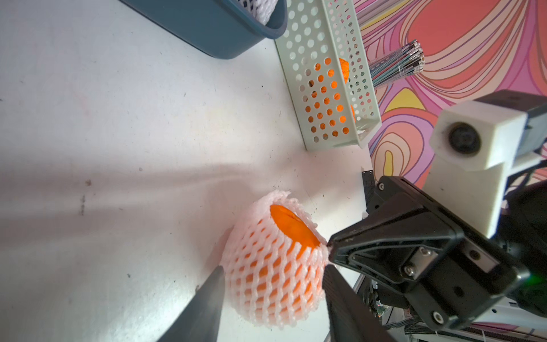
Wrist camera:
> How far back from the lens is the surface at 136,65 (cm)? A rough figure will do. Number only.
13
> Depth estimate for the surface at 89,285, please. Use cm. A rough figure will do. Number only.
10
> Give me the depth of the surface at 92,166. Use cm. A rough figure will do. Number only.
10
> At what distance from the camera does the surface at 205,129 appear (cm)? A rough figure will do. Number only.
16
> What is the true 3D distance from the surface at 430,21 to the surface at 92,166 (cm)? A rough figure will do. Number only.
87
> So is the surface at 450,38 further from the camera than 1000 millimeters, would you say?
no
